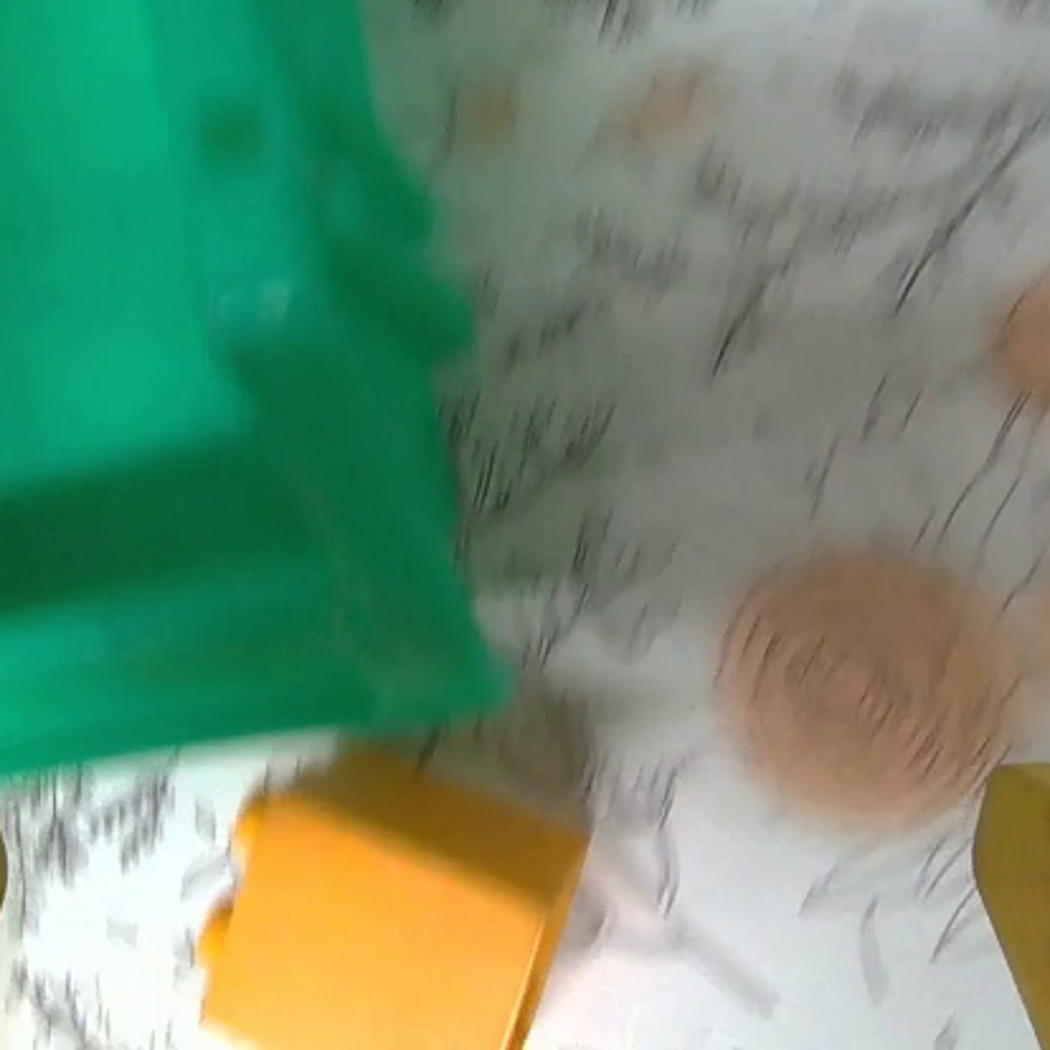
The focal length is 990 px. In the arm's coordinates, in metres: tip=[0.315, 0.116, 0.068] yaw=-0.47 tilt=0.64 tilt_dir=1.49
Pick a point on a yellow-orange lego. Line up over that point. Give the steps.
Yellow-orange lego: at (394, 921)
Going straight down, the gripper lands at: (589, 733)
Error right in the image ≈ -0.020 m
Error up in the image ≈ -0.019 m
Image right, in the arm's axes = (cos(yaw), sin(yaw)) = (cos(-0.47), sin(-0.47)) = (0.892, -0.453)
Image up, in the arm's axes = (-sin(yaw), cos(yaw)) = (0.453, 0.892)
Move = error right × image right + error up × image up = -0.020 × (0.892, -0.453) + (-0.019) × (0.453, 0.892) = (-0.026, -0.008) m
Goal = tip + move = (0.315, 0.116) + (-0.026, -0.008) = (0.289, 0.108) m
Distance to move = √((-0.026)² + (-0.008)²) = 0.027 m
Already lined up (within 0.02 m)? 0.027 ≥ 0.02, so no
